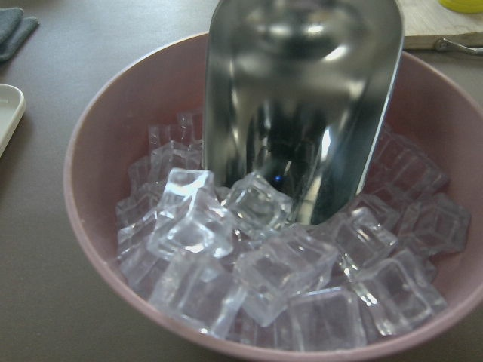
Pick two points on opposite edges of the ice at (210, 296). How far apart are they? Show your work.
Physical size ≈ 3.0 cm
Edge pixels: (165, 272), (237, 310)
Apparent size = √((237 − 165)² + (310 − 272)²) = 81 px
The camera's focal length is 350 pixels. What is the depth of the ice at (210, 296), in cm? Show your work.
Distance from the camera = focal length × physical size / apparent size = 350 × 3.0 / 81 = 13.0 cm
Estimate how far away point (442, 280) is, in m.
0.151
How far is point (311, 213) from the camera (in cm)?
16.9
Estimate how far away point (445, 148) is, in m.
0.202
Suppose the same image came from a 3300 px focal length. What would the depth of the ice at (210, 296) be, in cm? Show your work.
Distance from the camera = focal length × physical size / apparent size = 3300 × 3.0 / 81 = 122.2 cm
